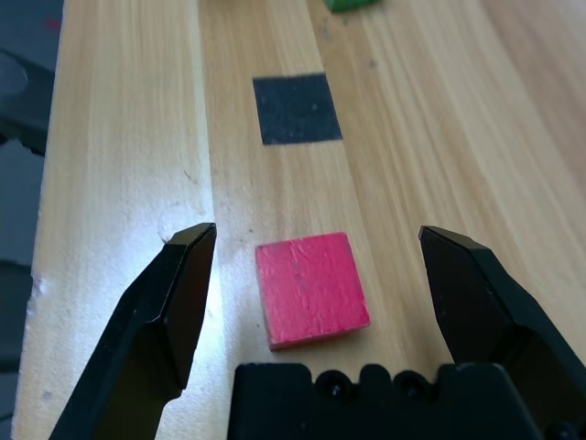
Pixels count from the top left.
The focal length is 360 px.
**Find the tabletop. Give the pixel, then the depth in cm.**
(231, 307), 17.1 centimetres

